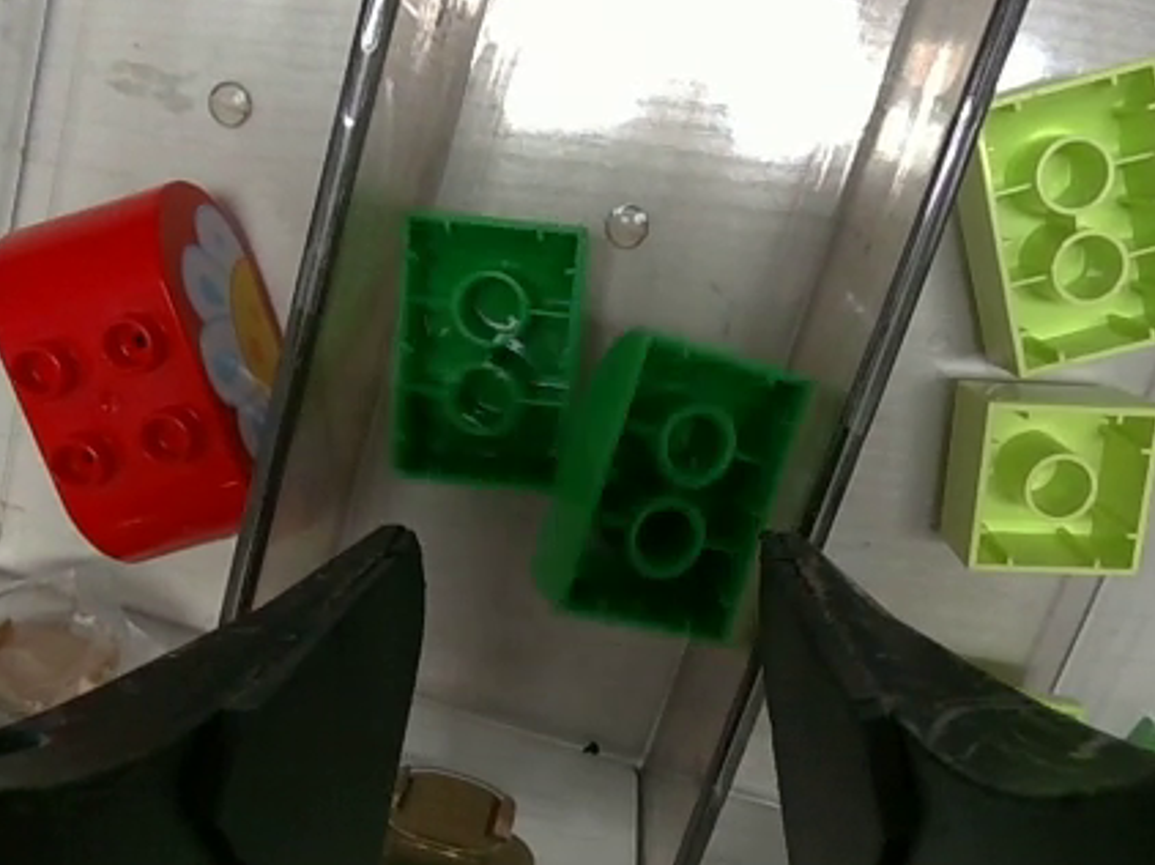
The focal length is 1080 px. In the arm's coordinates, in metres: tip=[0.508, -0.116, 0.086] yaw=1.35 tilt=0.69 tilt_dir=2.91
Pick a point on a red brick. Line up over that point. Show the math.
Red brick: at (127, 368)
Going straight down, the gripper lands at: (591, 514)
Gap right in the image ≈ -0.075 m
Gap up in the image ≈ 0.023 m
Image right, in the arm's axes = (cos(yaw), sin(yaw)) = (cos(1.35), sin(1.35)) = (0.219, 0.976)
Image up, in the arm's axes = (-sin(yaw), cos(yaw)) = (-0.976, 0.219)
Move = gap right × image right + gap up × image up = -0.075 × (0.219, 0.976) + 0.023 × (-0.976, 0.219) = (-0.039, -0.068) m
New position = tip + move = (0.508, -0.116) + (-0.039, -0.068) = (0.469, -0.184) m
Length of the move = √((-0.039)² + (-0.068)²) = 0.078 m
Lined up before moving (within 0.02 m)? 0.078 ≥ 0.02, so no
